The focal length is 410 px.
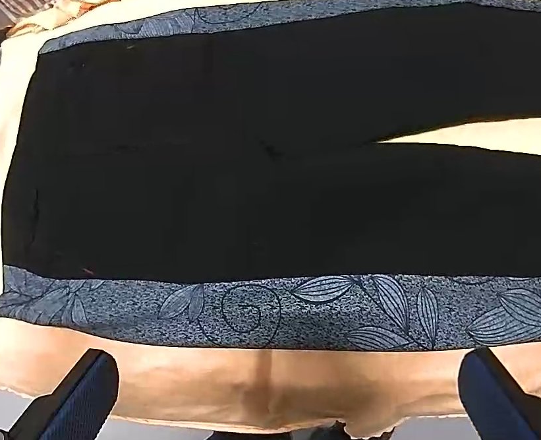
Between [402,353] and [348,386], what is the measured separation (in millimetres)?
46

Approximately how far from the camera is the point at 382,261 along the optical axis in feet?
0.894

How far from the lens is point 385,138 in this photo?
0.306 meters

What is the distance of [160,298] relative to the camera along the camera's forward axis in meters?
0.310

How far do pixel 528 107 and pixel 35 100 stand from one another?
490mm

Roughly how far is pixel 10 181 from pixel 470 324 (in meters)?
0.452

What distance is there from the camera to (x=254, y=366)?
0.283 metres

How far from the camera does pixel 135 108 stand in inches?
14.54

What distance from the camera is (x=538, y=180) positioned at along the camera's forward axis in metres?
0.248

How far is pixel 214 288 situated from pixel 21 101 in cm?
35.8

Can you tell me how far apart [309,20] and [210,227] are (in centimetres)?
21.0

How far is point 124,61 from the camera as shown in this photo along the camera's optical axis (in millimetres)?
392

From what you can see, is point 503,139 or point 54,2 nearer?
point 503,139

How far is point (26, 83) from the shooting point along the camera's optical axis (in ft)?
1.428

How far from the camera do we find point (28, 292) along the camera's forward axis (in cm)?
34.4

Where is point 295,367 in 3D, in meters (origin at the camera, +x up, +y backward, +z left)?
(-0.104, -0.277, -0.017)

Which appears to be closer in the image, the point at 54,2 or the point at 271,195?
the point at 271,195

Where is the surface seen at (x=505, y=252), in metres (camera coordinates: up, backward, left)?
(-0.021, -0.245, -0.158)

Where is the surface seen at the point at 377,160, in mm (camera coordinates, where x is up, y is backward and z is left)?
(45, -300, -80)

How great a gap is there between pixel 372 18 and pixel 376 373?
0.957ft
